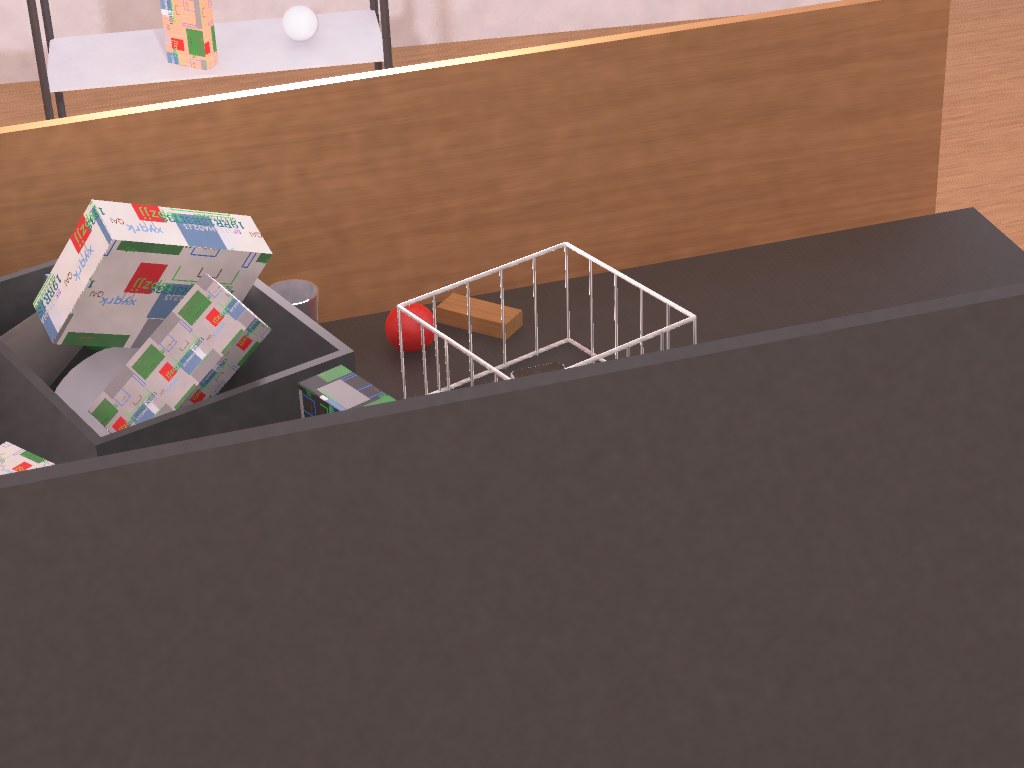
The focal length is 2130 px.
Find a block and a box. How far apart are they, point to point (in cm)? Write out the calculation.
Block: at (481, 316), depth: about 271.6 cm
Box: at (182, 358), depth: about 220.0 cm
Offset in the image plane: about 30.7 cm
Depth offset = 271.6 - 220.0 = 51.6 cm
Distance = sqrt(offset in the image plane^2 + depth offset^2) = sqrt(30.7^2 + 51.6^2) = 60.0 cm
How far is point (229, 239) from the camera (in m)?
2.325
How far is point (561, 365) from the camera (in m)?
2.630
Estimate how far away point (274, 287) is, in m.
2.657
